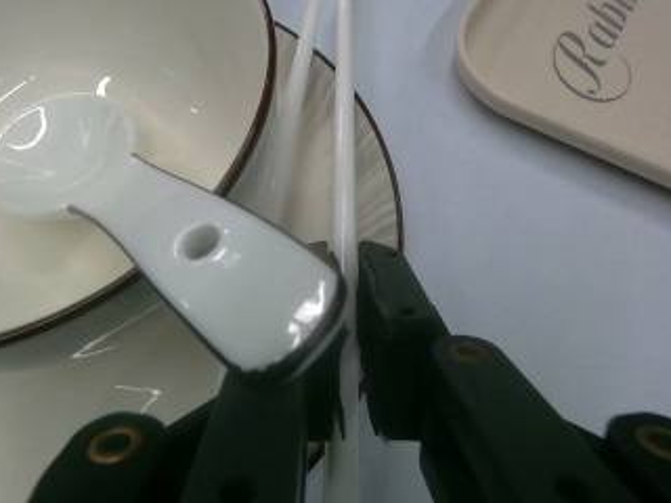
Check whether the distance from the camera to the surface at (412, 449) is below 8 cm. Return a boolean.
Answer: false
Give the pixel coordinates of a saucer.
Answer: (380, 179)
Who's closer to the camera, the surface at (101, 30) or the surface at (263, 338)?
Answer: the surface at (263, 338)
